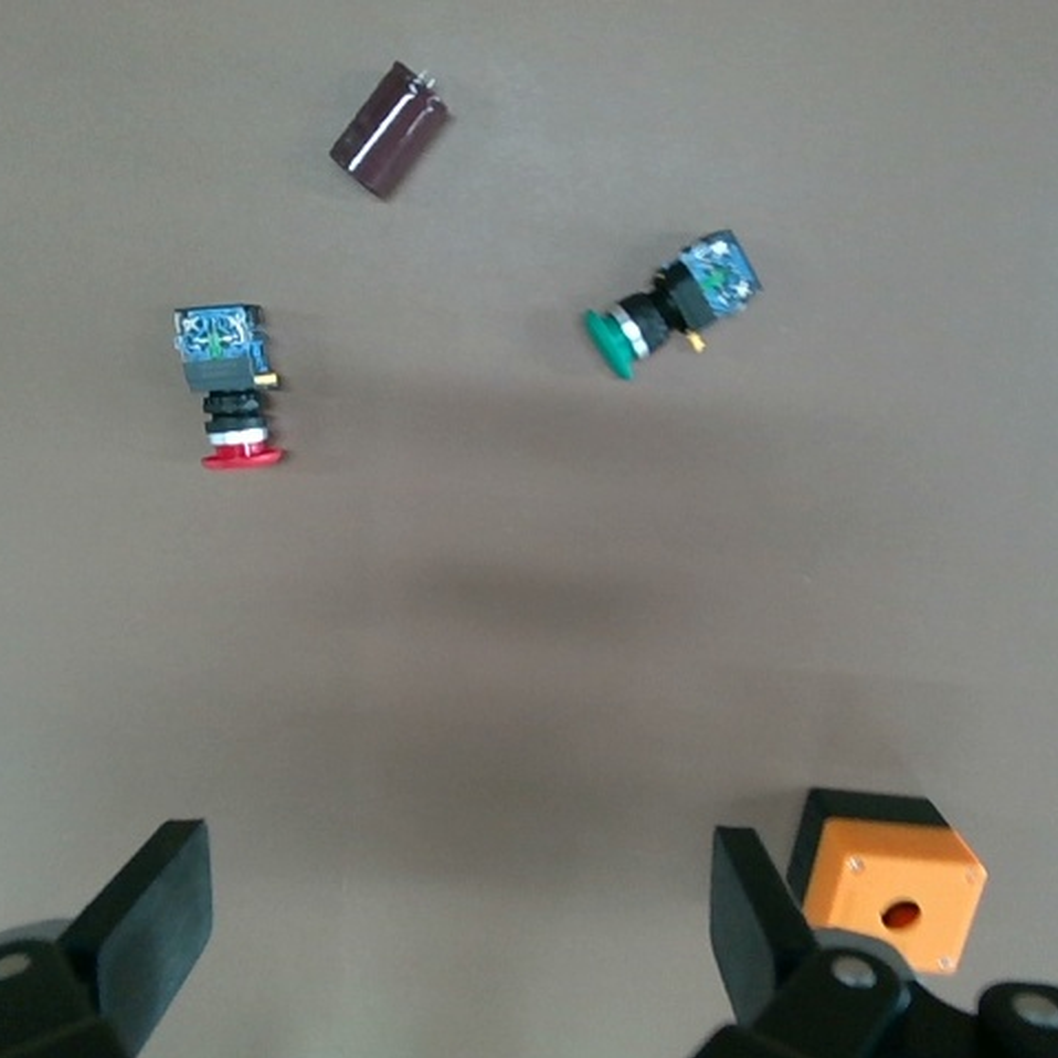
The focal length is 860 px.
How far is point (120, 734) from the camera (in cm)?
49.3
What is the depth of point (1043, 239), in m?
0.415
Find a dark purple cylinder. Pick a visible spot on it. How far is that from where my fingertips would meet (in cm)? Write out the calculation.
Where the fingertips would meet: at (468, 844), depth ≈ 16.4 cm
Dark purple cylinder: at (403, 115), depth ≈ 37.6 cm
Ahead = object depth - fingertip depth = 37.6 - 16.4 = 21.2 cm
Right of the fingertips ≈ -4.3 cm
Down from the fingertips ≈ -24.4 cm
Total distance = sqrt(ahead^2 + right^2 + down^2) = sqrt(21.2^2 + (-4.3)^2 + (-24.4)^2) = 32.6 cm
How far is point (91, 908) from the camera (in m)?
0.120
